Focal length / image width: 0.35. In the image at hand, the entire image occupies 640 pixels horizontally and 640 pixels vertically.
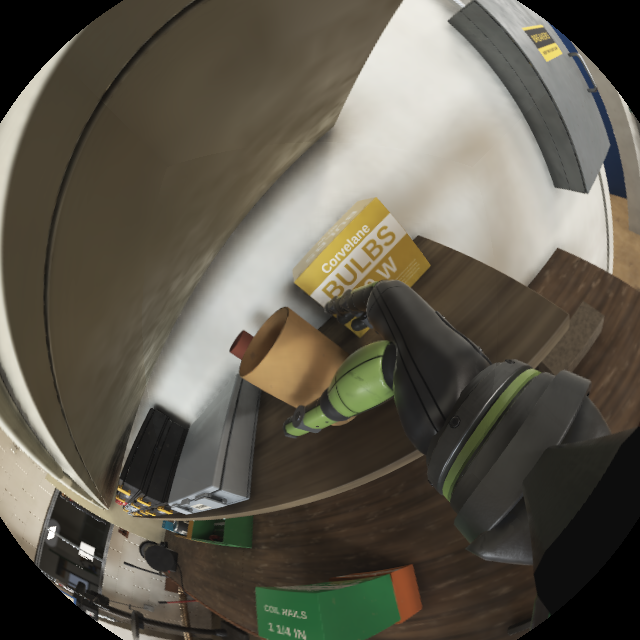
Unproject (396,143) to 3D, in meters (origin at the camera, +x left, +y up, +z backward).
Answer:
(-0.113, 0.260, -0.249)

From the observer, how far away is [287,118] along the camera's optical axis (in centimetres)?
10.6

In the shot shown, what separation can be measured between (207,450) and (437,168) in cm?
57.5

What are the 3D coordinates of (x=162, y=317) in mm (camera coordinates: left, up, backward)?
(191, 3, -228)

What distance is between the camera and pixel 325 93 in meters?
0.104

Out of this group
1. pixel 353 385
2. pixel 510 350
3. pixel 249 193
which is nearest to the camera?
pixel 353 385

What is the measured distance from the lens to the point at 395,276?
0.832ft

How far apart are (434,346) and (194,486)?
0.374m

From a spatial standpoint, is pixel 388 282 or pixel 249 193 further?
pixel 249 193

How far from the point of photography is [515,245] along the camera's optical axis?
0.333 metres

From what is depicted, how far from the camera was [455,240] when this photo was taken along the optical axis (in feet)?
1.079

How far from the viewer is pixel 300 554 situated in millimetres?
368

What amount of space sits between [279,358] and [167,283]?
120 mm

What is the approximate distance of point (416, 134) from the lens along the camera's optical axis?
24.0cm

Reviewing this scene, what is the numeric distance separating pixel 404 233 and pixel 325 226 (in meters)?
0.124

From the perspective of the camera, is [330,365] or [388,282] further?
[330,365]

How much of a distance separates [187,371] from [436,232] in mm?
556

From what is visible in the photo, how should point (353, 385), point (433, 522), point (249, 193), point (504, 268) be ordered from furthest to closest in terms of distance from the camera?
point (504, 268)
point (433, 522)
point (249, 193)
point (353, 385)

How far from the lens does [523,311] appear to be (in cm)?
12.7

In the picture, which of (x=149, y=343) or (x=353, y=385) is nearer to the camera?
(x=353, y=385)

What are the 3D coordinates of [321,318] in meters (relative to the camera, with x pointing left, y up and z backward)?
(-0.003, 0.003, -0.386)

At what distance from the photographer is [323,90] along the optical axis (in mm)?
97

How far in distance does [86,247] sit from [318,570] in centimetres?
68.6
